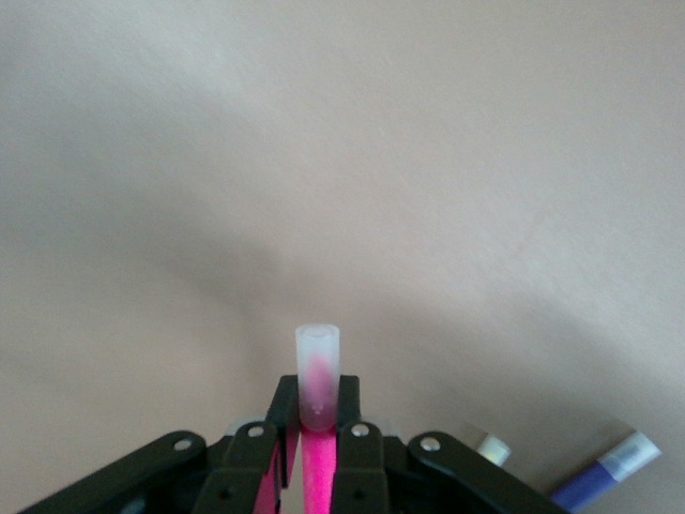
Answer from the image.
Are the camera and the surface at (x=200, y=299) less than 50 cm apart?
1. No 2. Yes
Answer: 2
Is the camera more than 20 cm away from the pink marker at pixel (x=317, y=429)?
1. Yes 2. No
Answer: 2
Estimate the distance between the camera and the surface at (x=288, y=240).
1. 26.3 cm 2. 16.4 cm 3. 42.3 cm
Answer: 1
